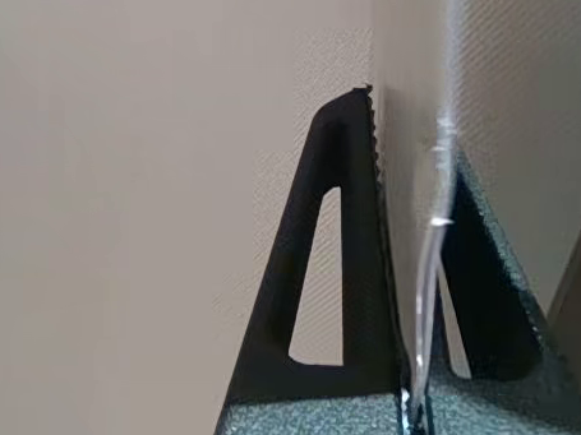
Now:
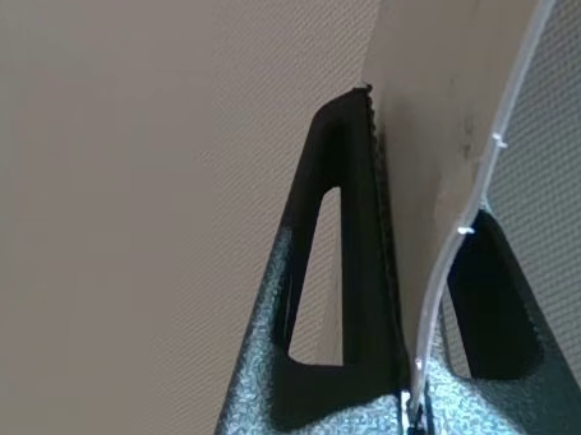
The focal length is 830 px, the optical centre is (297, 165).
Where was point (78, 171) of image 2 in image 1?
[68, 106]
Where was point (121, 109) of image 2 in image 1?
[94, 48]
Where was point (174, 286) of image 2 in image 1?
[143, 191]
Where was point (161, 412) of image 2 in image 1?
[144, 299]
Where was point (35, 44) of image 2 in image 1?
[28, 1]
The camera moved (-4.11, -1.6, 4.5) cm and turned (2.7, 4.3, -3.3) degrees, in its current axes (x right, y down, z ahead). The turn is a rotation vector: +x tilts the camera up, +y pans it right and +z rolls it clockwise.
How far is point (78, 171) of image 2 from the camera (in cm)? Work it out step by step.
In image 1: (68, 106)
Lens distortion: small
Without the rotation = (68, 106) rotated by (-2.7, -4.3, 3.3) degrees = (3, 129)
Shift in x = 3 − 78 = -75 px
Pixels from centre = 3 − 297 = -294 px
Depth = (focal length × move right − pixels from centre × move ahead) ÷ shift = (830 × (-4.11) − (-294) × 4.5) ÷ (-75) = (-3411.3 − (-1323)) ÷ (-75) = -2088.3 ÷ (-75) = 27.8 cm
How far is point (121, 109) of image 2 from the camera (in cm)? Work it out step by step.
In image 1: (94, 48)
Lens distortion: small
Without the rotation = (94, 48) rotated by (-2.7, -4.3, 3.3) degrees = (34, 72)
Shift in x = 34 − 121 = -87 px
Pixels from centre = 34 − 297 = -263 px
Depth = (focal length × move right − pixels from centre × move ahead) ÷ shift = (830 × (-4.11) − (-263) × 4.5) ÷ (-87) = (-3411.3 − (-1183.5)) ÷ (-87) = -2227.8 ÷ (-87) = 25.6 cm
